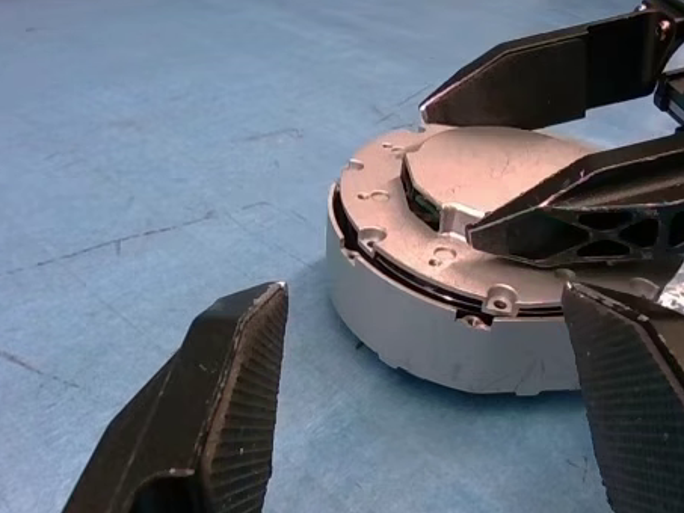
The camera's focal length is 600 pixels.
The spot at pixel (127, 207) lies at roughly 0.226 m from the camera.
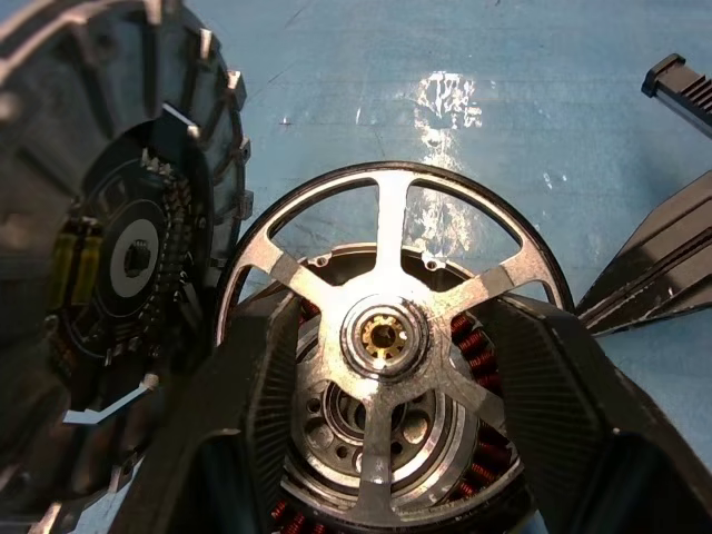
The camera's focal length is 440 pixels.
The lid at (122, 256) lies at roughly 0.083 m from the camera.
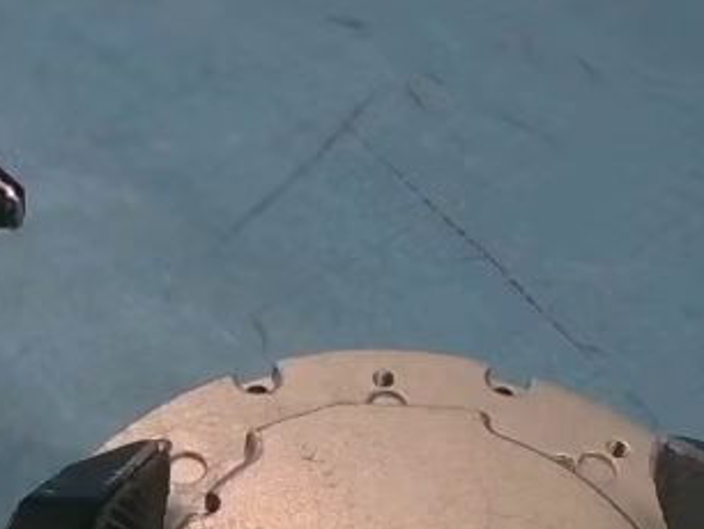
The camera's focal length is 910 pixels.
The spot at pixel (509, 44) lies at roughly 0.309 m from the camera.
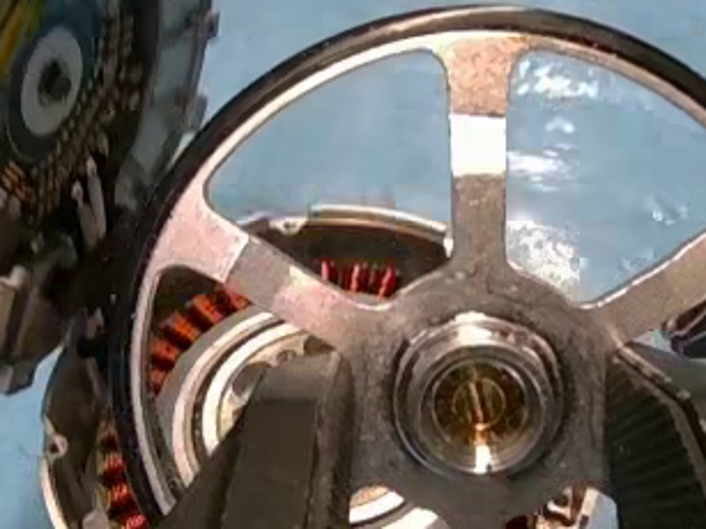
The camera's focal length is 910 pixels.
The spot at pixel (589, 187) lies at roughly 0.258 m from the camera.
